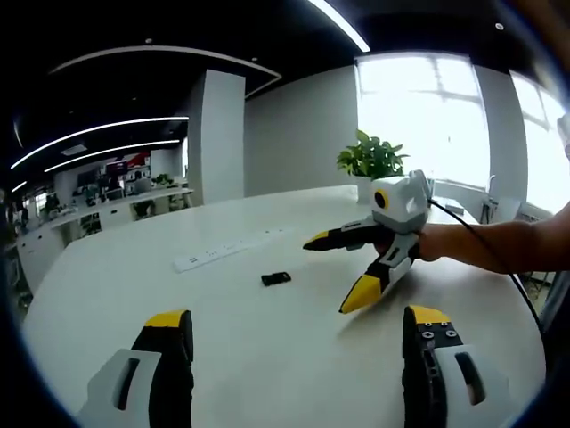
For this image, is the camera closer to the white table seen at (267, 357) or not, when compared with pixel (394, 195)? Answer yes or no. yes
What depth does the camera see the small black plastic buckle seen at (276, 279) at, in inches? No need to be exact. About 10 inches.
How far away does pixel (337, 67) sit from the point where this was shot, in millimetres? About 1977 millimetres.
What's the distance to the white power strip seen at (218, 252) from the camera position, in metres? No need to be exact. I'd estimate 0.35 metres.
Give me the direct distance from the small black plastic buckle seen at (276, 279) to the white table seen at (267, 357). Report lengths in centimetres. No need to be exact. Estimated: 13 centimetres.
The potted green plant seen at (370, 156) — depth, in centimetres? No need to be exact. It's about 83 centimetres away.
